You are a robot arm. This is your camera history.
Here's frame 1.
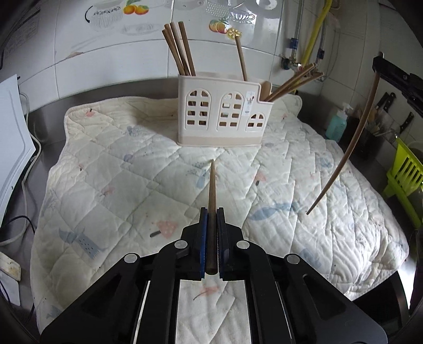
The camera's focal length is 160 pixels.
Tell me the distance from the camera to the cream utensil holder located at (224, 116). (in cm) 29.8 cm
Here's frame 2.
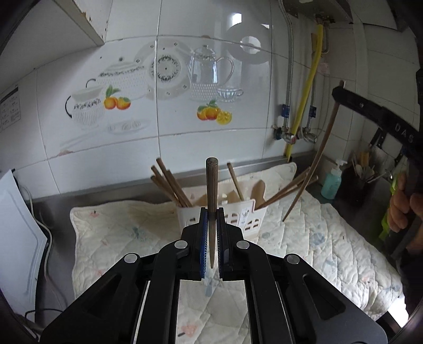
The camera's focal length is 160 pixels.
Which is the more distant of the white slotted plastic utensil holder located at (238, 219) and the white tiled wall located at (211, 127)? The white tiled wall
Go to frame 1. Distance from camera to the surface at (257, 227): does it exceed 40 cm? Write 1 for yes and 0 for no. 0
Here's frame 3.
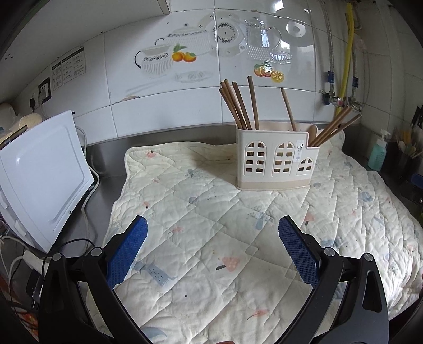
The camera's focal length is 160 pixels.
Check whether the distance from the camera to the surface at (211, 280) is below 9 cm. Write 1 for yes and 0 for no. 0
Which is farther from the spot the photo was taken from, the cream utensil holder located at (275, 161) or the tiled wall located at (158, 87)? The tiled wall
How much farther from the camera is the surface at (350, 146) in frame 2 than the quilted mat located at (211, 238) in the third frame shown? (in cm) 24.7 cm
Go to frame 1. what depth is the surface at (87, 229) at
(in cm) 16.0 cm
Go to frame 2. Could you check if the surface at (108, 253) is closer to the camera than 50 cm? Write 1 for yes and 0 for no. 1
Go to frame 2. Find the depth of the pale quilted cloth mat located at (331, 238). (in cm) 34.7 cm
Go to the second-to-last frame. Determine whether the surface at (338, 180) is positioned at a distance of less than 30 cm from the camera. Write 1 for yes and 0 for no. 0
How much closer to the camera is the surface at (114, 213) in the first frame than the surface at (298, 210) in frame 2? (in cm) 28.0 cm
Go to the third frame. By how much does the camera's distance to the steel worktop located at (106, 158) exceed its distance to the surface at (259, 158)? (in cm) 13.2 cm
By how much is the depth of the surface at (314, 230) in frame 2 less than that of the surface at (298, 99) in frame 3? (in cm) 5.9 cm
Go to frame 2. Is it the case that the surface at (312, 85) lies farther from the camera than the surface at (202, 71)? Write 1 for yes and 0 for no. 1
